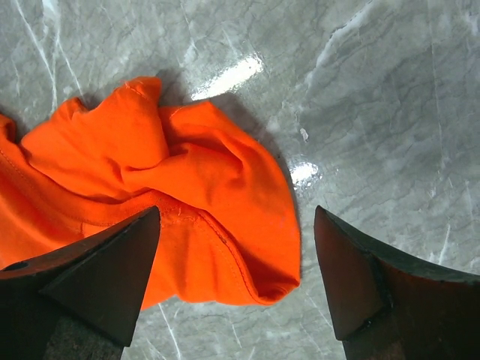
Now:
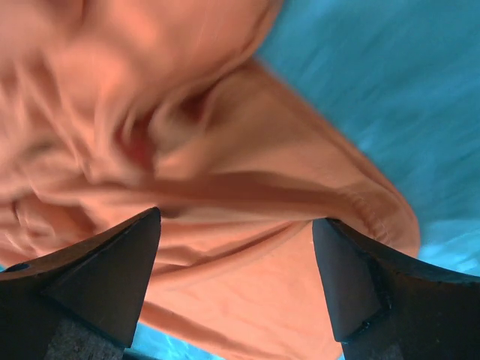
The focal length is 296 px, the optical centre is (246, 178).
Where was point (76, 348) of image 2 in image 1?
on the gripper
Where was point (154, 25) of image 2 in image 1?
out of view
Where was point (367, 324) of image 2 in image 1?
on the gripper
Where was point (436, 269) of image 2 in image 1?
on the gripper
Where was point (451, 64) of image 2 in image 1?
out of view
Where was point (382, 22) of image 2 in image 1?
out of view
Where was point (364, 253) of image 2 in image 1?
on the gripper
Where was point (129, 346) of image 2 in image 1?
on the gripper
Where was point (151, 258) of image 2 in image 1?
on the gripper
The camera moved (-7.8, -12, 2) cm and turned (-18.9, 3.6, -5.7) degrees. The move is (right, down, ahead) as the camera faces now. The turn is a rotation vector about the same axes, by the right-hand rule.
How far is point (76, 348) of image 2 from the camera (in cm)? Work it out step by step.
Same point in image 1: it moves with the camera, so can't triangulate
Estimated depth ≈ 7.9 cm
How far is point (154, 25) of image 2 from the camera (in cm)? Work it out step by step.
Same point in image 1: out of view, so can't triangulate
Estimated depth ≈ 10.4 cm
